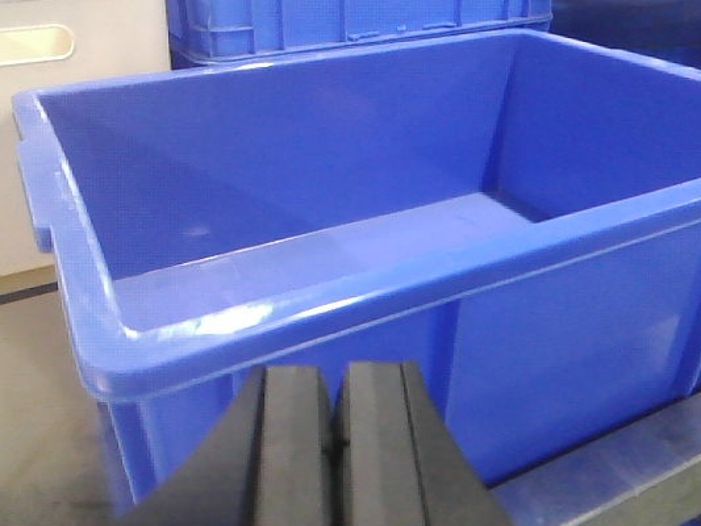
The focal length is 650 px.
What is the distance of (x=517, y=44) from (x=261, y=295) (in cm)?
35.3

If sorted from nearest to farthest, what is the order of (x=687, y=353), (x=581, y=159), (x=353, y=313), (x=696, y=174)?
1. (x=353, y=313)
2. (x=687, y=353)
3. (x=696, y=174)
4. (x=581, y=159)

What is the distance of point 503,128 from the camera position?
673 mm

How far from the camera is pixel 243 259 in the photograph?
57.4 cm

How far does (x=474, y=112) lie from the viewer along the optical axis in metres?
0.65

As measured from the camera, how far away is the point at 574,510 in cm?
34.0

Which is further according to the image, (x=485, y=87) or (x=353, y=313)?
(x=485, y=87)

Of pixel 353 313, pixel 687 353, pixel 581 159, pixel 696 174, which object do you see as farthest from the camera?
pixel 581 159

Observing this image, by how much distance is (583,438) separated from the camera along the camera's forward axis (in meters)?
0.39

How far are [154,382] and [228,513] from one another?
0.15 metres

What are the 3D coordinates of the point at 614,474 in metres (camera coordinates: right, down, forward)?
(0.143, 0.114, 0.361)

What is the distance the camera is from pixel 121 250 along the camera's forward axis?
1.753 feet

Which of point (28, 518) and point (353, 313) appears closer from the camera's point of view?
point (353, 313)

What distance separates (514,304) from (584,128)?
13.66 inches

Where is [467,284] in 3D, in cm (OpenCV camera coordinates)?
(4.7, 0.9, 26.2)

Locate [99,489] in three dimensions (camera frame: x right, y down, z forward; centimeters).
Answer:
(-14.4, 13.0, 37.5)

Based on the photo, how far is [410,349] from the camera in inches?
10.94

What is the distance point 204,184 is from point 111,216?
0.260 ft

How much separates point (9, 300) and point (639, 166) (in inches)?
20.96

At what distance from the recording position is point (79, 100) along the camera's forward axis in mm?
466

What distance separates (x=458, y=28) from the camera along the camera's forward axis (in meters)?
0.67

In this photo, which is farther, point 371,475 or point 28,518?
point 28,518

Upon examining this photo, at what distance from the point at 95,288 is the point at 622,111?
0.46 m
